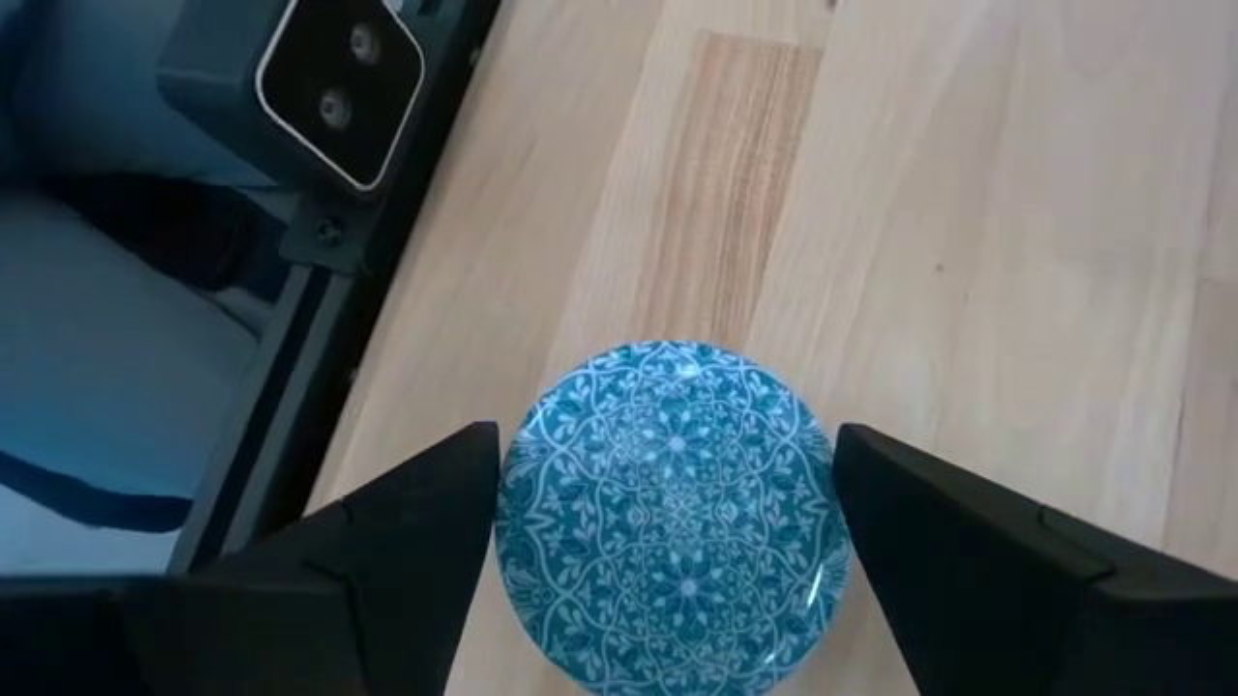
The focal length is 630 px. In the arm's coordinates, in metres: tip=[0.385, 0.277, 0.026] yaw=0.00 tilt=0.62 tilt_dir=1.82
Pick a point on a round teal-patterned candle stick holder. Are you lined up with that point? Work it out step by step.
Round teal-patterned candle stick holder: pixel (672, 530)
Going straight down, the gripper lands at: (677, 451)
Offset right in the image ≈ -0.001 m
Offset up in the image ≈ -0.013 m
Image right, in the arm's axes = (cos(yaw), sin(yaw)) = (cos(0.00), sin(0.00)) = (1.000, 0.000)
Image up, in the arm's axes = (-sin(yaw), cos(yaw)) = (0.000, 1.000)
Move = offset right * image right + offset up * image up = -0.001 * (1.000, 0.000) + (-0.013) * (0.000, 1.000) = (-0.001, -0.013) m
New position = tip + move = (0.385, 0.277) + (-0.001, -0.013) = (0.384, 0.264) m
Distance to move = sqrt((-0.001)^2 + (-0.013)^2) = 0.013 m
Lined up (within 0.02 m)? 0.013 < 0.02, so yes
